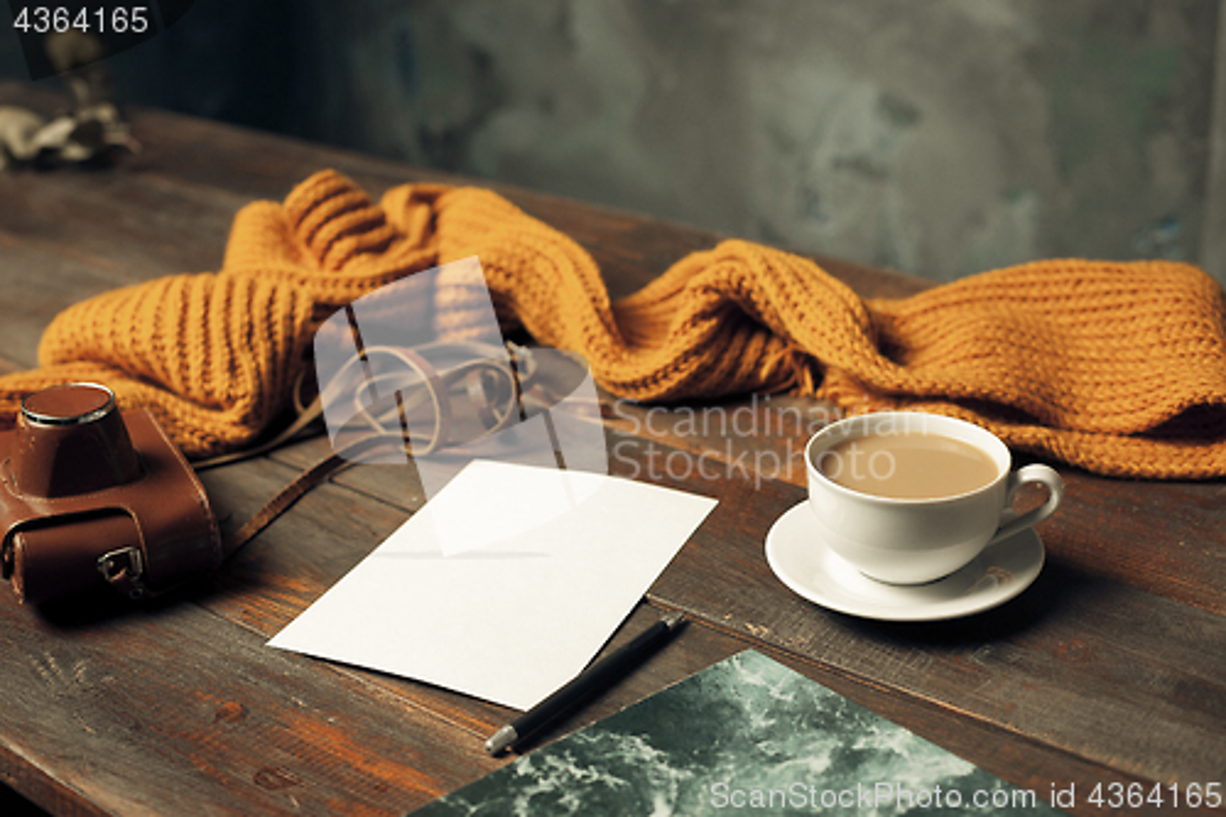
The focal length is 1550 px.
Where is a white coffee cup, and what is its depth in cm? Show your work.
Location: (920, 518)
Edge pixels: (810, 506), (1058, 504)
Apparent size = sqrt((1058 - 810)**2 + (506 - 504)**2) = 248 px
True size ~ 12.1 cm
Distance from the camera = focal length * true size / apparent size = 1550 * 12.1 / 248 = 75.6 cm
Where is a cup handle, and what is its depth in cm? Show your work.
Location: (1038, 511)
Edge pixels: (994, 543), (1050, 469)
Apparent size = sqrt((1050 - 994)**2 + (543 - 469)**2) = 93 px
True size ~ 4.6 cm
Distance from the camera = focal length * true size / apparent size = 1550 * 4.6 / 93 = 76.7 cm
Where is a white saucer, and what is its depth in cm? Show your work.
Location: (898, 599)
Edge pixels: (768, 563), (1028, 585)
Apparent size = sqrt((1028 - 768)**2 + (585 - 563)**2) = 261 px
True size ~ 13.4 cm
Distance from the camera = focal length * true size / apparent size = 1550 * 13.4 / 261 = 79.6 cm
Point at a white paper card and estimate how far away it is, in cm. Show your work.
Location: (501, 580)
Edge pixels: (270, 644), (712, 506)
Apparent size = sqrt((712 - 270)**2 + (644 - 506)**2) = 463 px
True size ~ 24.8 cm
Distance from the camera = focal length * true size / apparent size = 1550 * 24.8 / 463 = 83.0 cm
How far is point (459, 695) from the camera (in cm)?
75.0
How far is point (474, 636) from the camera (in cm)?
78.8
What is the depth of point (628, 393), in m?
1.02
